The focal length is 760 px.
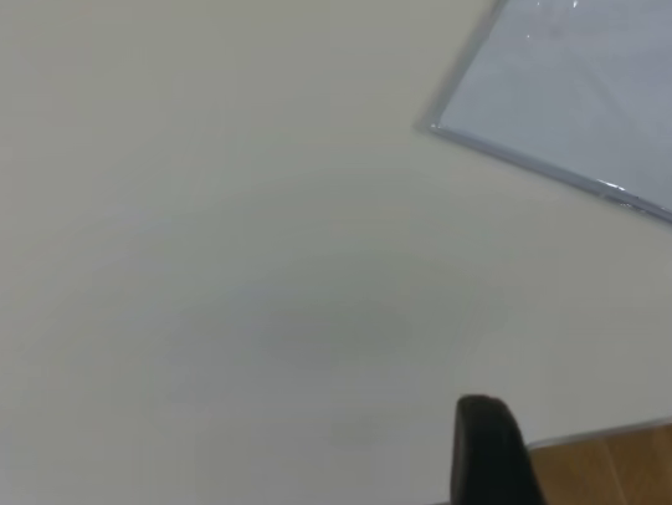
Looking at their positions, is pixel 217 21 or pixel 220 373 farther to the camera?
pixel 217 21

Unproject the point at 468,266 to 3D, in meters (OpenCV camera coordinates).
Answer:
(0.089, 0.010, 0.509)

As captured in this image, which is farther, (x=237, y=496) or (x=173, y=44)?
(x=173, y=44)

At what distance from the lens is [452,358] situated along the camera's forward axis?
1.576 ft

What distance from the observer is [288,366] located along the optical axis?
18.97 inches

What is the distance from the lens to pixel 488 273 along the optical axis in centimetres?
50.6

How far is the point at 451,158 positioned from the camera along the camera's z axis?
0.55 metres

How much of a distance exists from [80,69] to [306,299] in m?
0.27

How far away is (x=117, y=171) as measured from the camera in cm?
55.4

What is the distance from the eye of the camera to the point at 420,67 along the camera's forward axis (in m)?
0.58

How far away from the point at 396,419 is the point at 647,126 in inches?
11.07

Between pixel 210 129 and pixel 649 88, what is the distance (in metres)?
0.32

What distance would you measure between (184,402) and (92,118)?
0.23m

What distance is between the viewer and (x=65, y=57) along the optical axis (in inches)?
23.74

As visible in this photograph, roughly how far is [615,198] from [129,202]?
338 mm

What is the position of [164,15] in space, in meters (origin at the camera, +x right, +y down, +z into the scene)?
(-0.137, -0.189, 0.619)

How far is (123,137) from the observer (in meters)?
0.57

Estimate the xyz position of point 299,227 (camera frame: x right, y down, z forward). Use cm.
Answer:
(-2.5, -1.8, 52.7)

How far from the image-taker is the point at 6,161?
56.1cm

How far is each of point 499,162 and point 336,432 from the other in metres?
0.23
